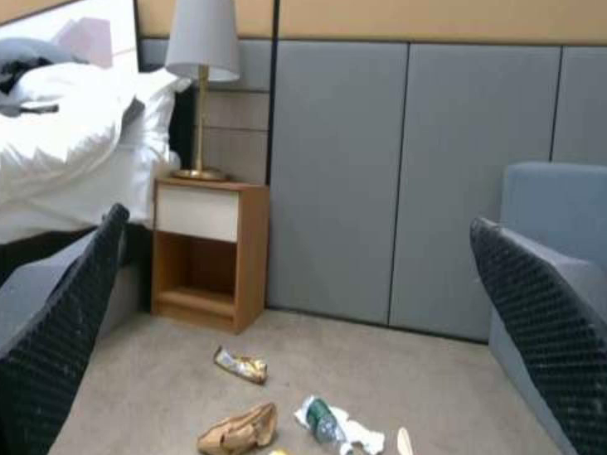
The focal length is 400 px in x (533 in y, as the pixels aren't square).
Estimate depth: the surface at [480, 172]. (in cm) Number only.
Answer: 163
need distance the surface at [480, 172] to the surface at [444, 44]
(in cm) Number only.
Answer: 40
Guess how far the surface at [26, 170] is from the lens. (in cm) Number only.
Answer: 89
